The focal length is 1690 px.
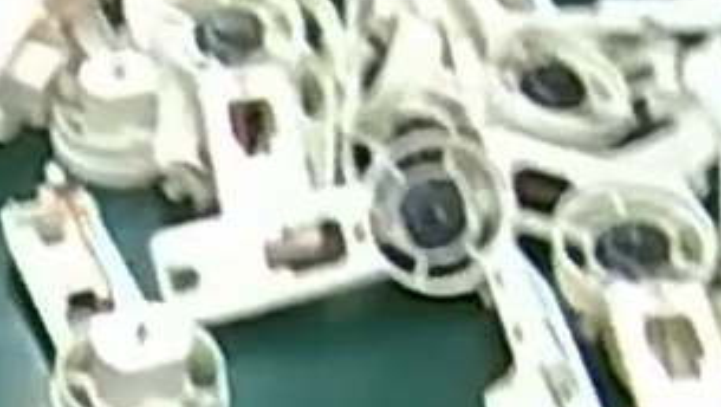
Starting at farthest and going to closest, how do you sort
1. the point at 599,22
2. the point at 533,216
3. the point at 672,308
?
the point at 599,22, the point at 533,216, the point at 672,308

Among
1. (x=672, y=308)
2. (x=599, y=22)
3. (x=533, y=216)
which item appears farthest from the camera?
(x=599, y=22)

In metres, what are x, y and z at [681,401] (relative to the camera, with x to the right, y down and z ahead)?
(0.072, 0.044, 0.381)

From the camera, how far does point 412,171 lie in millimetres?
433

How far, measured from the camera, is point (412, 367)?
16.49 inches

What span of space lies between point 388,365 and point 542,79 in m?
0.095

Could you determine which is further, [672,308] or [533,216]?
[533,216]

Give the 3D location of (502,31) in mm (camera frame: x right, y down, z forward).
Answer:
(40, -48, 472)

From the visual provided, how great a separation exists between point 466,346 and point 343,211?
0.046m

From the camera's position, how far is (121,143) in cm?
46.8

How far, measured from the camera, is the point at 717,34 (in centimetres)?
49.2

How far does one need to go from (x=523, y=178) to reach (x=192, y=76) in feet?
0.304

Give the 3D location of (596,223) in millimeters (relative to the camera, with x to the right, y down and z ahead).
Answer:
(58, 5, 419)

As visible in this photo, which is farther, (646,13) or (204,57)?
(646,13)

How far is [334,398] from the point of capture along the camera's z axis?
16.17 inches

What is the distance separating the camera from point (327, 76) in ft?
1.631

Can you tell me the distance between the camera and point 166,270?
0.413m

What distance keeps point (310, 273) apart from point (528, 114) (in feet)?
0.261

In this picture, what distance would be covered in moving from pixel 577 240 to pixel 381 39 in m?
0.103

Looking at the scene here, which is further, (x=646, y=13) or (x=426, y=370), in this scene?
(x=646, y=13)

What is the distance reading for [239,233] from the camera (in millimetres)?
415

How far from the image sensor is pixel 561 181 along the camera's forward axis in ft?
1.444

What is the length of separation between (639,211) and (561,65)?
0.065 meters
